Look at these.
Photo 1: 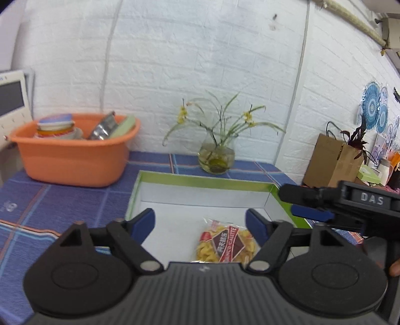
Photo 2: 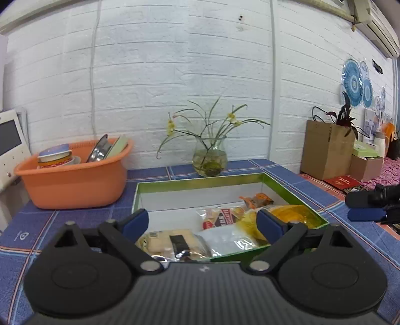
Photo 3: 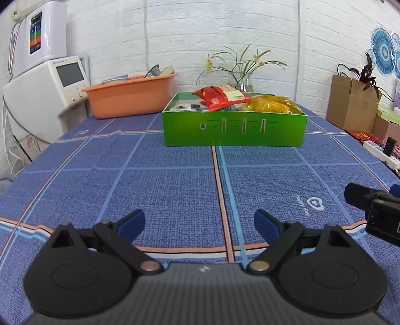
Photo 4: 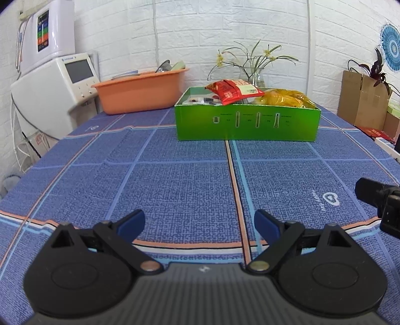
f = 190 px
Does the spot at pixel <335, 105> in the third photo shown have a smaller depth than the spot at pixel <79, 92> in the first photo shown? Nope.
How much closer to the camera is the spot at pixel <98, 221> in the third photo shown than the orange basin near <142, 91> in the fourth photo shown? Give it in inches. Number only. 11.8
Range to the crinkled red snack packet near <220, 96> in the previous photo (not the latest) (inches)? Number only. 12.3
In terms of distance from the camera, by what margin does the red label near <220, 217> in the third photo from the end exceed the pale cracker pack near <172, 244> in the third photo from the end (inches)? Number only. 4.4
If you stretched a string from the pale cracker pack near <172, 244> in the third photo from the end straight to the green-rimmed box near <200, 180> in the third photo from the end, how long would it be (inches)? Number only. 7.4
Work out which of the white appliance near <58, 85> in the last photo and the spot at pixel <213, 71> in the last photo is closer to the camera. white appliance near <58, 85> in the last photo
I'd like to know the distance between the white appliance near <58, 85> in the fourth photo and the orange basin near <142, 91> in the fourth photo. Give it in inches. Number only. 14.3
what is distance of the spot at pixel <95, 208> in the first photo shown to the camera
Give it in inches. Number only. 11.4
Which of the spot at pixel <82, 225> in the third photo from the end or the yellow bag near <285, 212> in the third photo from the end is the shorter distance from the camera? yellow bag near <285, 212> in the third photo from the end
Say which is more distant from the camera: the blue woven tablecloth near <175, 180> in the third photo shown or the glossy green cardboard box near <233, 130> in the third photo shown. glossy green cardboard box
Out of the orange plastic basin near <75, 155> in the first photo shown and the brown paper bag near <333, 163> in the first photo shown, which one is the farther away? brown paper bag
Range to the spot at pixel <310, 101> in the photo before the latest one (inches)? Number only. 29.5
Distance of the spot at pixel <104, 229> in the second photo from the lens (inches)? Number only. 3.2
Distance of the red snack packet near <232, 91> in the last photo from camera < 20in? Yep.
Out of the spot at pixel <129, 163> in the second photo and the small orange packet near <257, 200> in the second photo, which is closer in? small orange packet near <257, 200> in the second photo
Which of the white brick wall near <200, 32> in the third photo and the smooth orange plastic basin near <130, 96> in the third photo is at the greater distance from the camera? white brick wall
